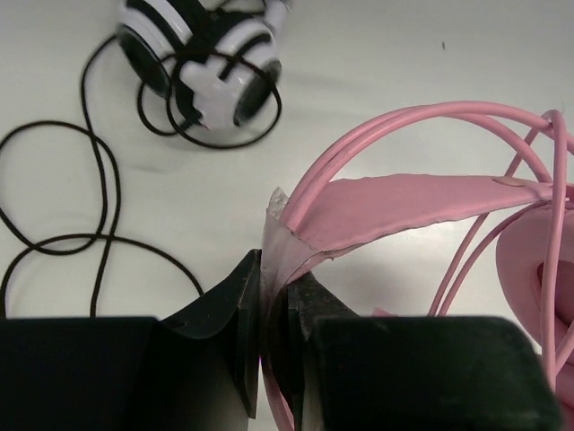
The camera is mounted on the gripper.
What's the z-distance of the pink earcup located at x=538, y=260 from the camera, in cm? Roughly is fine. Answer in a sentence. From the look of it, the pink earcup located at x=538, y=260 is 18 cm from the camera.
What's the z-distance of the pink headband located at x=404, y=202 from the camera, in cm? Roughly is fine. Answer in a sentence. From the look of it, the pink headband located at x=404, y=202 is 14 cm from the camera.
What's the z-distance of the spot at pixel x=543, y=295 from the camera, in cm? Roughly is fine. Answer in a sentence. From the look of it, the spot at pixel x=543, y=295 is 17 cm from the camera.
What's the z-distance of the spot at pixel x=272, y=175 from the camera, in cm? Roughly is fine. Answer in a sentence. From the look of it, the spot at pixel x=272, y=175 is 34 cm from the camera.
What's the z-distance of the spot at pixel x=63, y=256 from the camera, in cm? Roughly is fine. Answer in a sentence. From the look of it, the spot at pixel x=63, y=256 is 32 cm from the camera.
